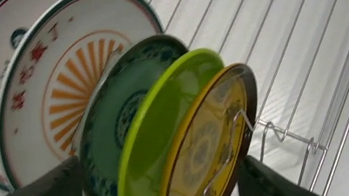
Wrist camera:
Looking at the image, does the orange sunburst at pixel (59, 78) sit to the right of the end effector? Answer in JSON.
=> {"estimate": false}
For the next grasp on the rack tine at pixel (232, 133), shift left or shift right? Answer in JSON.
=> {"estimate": "right"}
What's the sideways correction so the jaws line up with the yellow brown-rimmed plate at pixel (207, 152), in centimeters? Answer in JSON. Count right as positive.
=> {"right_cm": 3.6}
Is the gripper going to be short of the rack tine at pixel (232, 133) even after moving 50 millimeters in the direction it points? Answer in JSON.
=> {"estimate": true}
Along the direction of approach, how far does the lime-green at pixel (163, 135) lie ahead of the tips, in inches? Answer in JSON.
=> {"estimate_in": 2.4}
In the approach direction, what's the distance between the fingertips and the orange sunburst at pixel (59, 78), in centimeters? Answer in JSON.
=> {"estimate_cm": 9.1}
